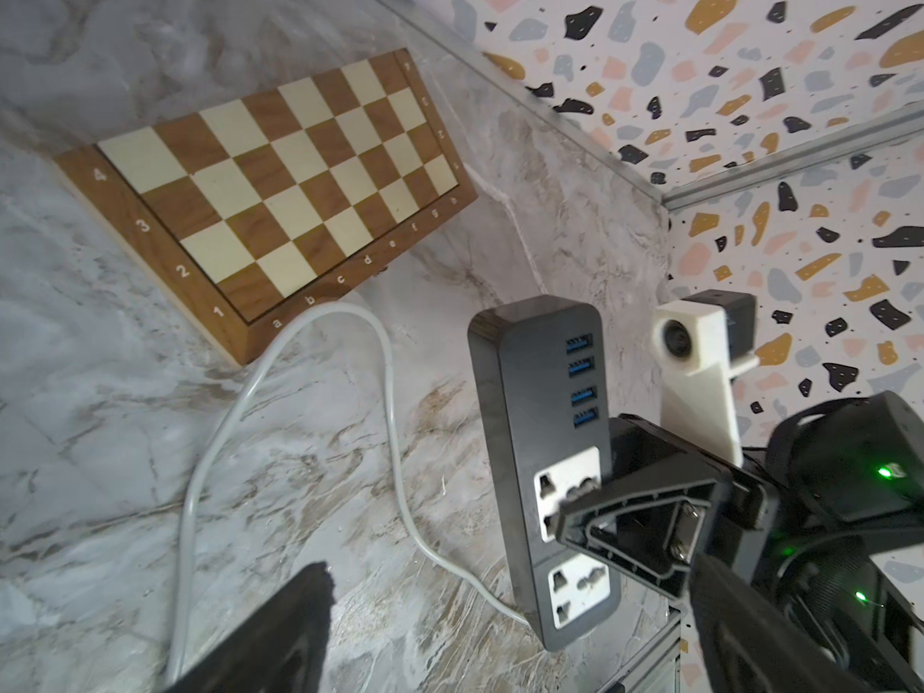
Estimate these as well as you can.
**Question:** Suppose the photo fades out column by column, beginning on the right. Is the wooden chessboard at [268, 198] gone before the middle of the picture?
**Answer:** No

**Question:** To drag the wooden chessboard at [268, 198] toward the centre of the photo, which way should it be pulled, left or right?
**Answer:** Right

